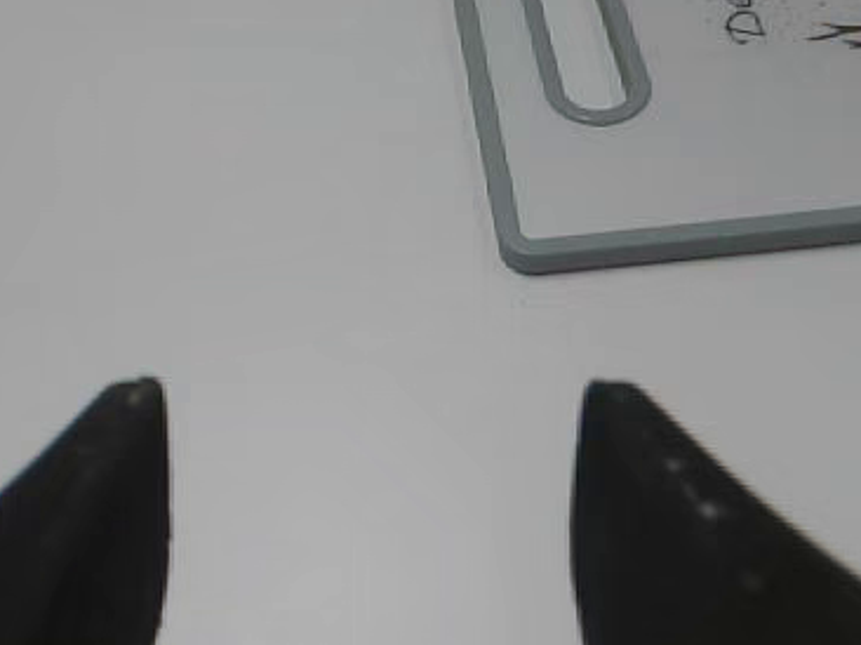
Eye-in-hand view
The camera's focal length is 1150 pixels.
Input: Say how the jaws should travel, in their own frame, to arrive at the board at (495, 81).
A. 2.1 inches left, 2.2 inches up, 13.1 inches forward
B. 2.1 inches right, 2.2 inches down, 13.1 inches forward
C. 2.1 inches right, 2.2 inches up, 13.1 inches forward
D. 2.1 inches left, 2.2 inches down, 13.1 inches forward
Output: B
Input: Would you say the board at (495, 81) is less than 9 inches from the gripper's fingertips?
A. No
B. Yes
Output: A
